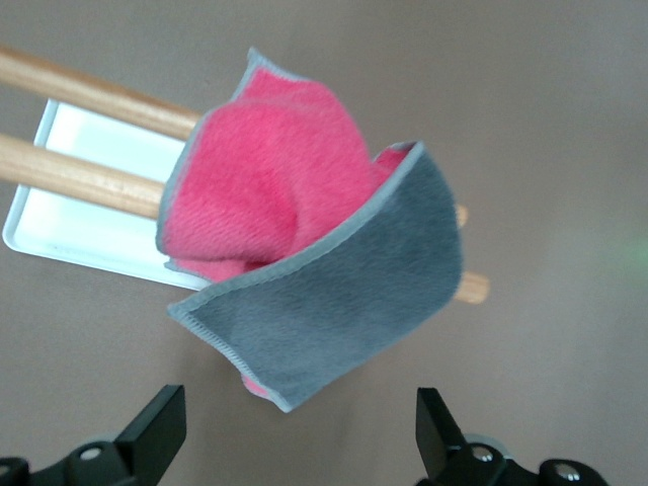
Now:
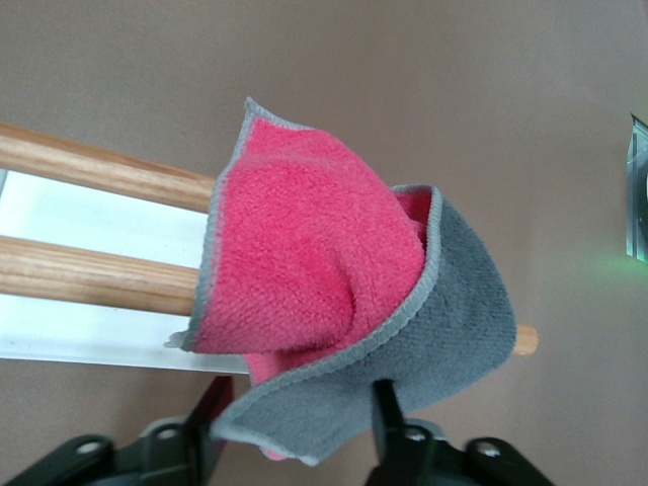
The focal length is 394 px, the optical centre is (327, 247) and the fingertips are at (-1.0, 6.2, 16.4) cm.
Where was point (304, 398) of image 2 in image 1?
[256, 311]
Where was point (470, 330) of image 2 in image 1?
[407, 263]
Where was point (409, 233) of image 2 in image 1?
[365, 173]
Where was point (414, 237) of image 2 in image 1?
[370, 177]
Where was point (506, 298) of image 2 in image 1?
[458, 243]
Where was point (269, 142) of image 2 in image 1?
[267, 90]
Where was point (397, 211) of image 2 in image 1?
[360, 154]
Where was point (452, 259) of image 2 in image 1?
[404, 201]
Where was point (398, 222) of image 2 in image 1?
[357, 163]
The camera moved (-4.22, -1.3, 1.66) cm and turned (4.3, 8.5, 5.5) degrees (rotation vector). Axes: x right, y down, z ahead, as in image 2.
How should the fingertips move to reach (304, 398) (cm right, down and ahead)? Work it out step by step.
Match in image 1: (256, 311)
Lens distortion: small
Corrected for the turn = (256, 311) rotated by (-4.3, -8.5, -5.5) degrees = (200, 355)
Parallax in x = 200 - 304 = -104 px
Pixels from centre = 200 - 327 = -127 px
Depth = (focal length * move right - pixels from centre * move ahead) / parallax = (394 * (-4.22) - (-127) * 1.66) / (-104) = (-1662.68 - (-210.82)) / (-104) = -1451.86 / (-104) = 14.0 cm
Right of the camera = (x - centre x) * depth / focal length = (304 - 327) * 14.0 / 394 = -0.8 cm
Down from the camera = (y - centre y) * depth / focal length = (398 - 247) * 14.0 / 394 = 5.4 cm
Offset = (right, down, depth) - fingertips = (-0.8, 5.4, 14.0) - (-1.0, 6.2, 16.4) = (0.2, -0.8, -2.4) cm
Between the fingers? maybe
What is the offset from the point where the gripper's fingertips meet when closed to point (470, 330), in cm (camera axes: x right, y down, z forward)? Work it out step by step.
Match in image 1: (407, 263)
Lens distortion: small
Corrected for the turn = (407, 263) rotated by (-4.3, -8.5, -5.5) degrees = (350, 287)
Parallax in x = 350 - 470 = -120 px
Pixels from centre = 350 - 327 = 23 px
Depth = (focal length * move right - pixels from centre * move ahead) / parallax = (394 * (-4.22) - 23 * 1.66) / (-120) = (-1662.68 - 38.18) / (-120) = -1700.86 / (-120) = 14.2 cm
Right of the camera = (x - centre x) * depth / focal length = (470 - 327) * 14.2 / 394 = 5.2 cm
Down from the camera = (y - centre y) * depth / focal length = (330 - 247) * 14.2 / 394 = 3.0 cm
Offset = (right, down, depth) - fingertips = (5.2, 3.0, 14.2) - (-1.0, 6.2, 16.4) = (6.2, -3.2, -2.2) cm
Between the fingers? no
